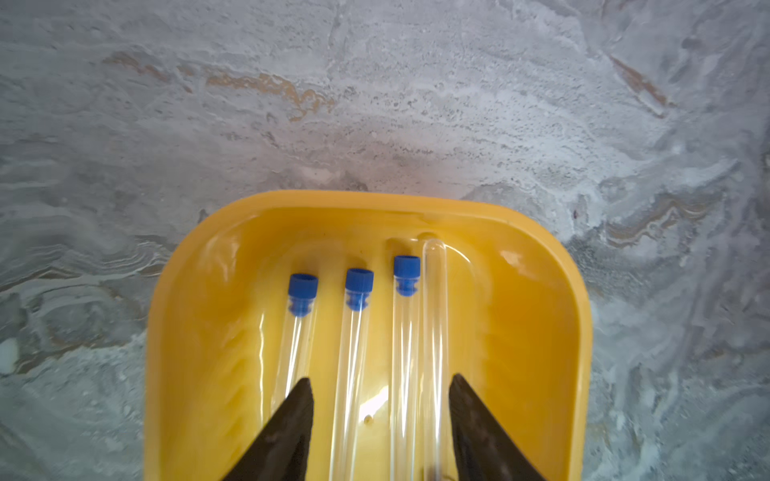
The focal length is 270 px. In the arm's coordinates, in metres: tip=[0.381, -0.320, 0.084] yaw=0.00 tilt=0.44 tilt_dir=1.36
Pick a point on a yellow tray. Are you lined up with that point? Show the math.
Yellow tray: pixel (519, 311)
Going straight down, the gripper lands at: (371, 323)
Error right in the picture ≈ 0.074 m
Error up in the picture ≈ 0.013 m
Picture right, in the arm's axes = (cos(yaw), sin(yaw)) = (cos(0.00), sin(0.00)) = (1.000, 0.000)
Picture up, in the arm's axes = (-sin(yaw), cos(yaw)) = (0.000, 1.000)
Move = error right * picture right + error up * picture up = 0.074 * (1.000, 0.000) + 0.013 * (0.000, 1.000) = (0.074, 0.013) m
Target = tip + move = (0.381, -0.320) + (0.074, 0.013) = (0.455, -0.307) m
Distance to move = sqrt(0.074^2 + 0.013^2) = 0.075 m
Lined up (within 0.02 m)? 0.075 >= 0.02, so no
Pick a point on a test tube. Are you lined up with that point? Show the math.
Test tube: pixel (359, 281)
Going straight down, the gripper lands at: (371, 323)
Error right in the picture ≈ -0.006 m
Error up in the picture ≈ 0.026 m
Picture right, in the arm's axes = (cos(yaw), sin(yaw)) = (cos(0.00), sin(0.00)) = (1.000, 0.000)
Picture up, in the arm's axes = (-sin(yaw), cos(yaw)) = (0.000, 1.000)
Move = error right * picture right + error up * picture up = -0.006 * (1.000, 0.000) + 0.026 * (0.000, 1.000) = (-0.006, 0.026) m
Target = tip + move = (0.381, -0.320) + (-0.006, 0.026) = (0.375, -0.294) m
Distance to move = sqrt((-0.006)^2 + 0.026^2) = 0.027 m
Lined up (within 0.02 m)? 0.027 >= 0.02, so no
